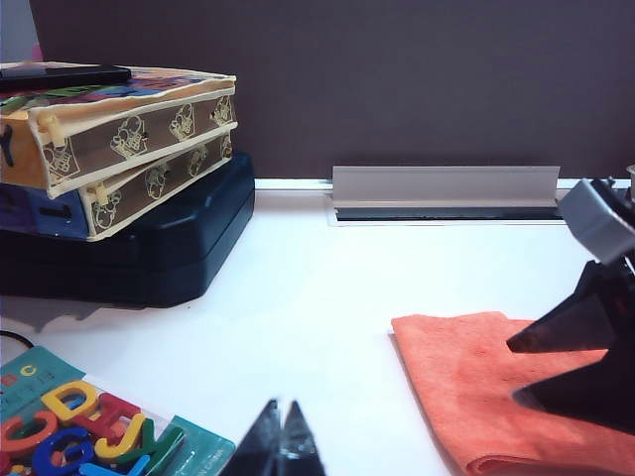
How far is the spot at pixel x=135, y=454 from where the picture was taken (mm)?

249 millimetres, roughly.

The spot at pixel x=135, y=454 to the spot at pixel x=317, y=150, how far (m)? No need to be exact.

Roughly 0.57 metres.

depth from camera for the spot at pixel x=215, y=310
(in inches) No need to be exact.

Somewhere near 17 inches.

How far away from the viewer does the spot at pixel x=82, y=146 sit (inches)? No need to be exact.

13 inches from the camera.

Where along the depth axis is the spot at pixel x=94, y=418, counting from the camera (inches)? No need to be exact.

About 11 inches.

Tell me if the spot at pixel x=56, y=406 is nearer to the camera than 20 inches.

Yes.

